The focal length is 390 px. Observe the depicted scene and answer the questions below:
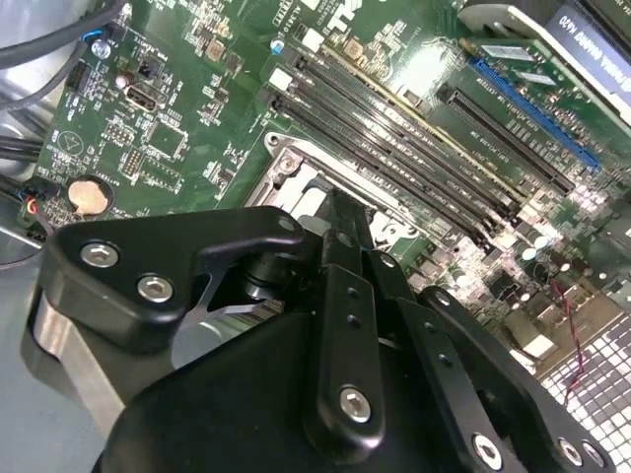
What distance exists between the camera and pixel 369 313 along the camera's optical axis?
0.088 meters

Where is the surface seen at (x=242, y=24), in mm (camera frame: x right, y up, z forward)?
(-33, 96, 177)

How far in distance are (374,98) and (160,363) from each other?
16.1 centimetres

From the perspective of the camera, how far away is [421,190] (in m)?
0.217

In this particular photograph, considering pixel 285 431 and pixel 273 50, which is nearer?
pixel 285 431

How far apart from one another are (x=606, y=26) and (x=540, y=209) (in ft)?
0.411

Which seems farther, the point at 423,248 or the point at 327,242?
the point at 423,248

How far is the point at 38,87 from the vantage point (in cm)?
20.0

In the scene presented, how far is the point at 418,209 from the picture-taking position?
0.223 meters

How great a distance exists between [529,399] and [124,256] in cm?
9.2

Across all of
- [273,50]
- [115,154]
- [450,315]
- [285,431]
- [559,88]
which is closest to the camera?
[285,431]

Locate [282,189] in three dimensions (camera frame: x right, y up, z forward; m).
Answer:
(-0.017, 0.024, 0.206)

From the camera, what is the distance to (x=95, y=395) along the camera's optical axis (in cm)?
6.5

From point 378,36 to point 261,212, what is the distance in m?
0.119

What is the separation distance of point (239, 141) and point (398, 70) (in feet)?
0.285

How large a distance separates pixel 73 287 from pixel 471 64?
189 mm

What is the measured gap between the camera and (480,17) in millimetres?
143

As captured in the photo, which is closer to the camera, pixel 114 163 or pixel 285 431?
pixel 285 431

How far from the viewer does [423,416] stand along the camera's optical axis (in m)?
0.074

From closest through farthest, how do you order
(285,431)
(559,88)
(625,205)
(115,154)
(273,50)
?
(285,431) → (559,88) → (273,50) → (115,154) → (625,205)

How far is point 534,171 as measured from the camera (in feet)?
0.677

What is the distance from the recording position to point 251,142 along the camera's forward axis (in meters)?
0.202

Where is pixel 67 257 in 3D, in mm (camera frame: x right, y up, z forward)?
(-43, -4, 67)
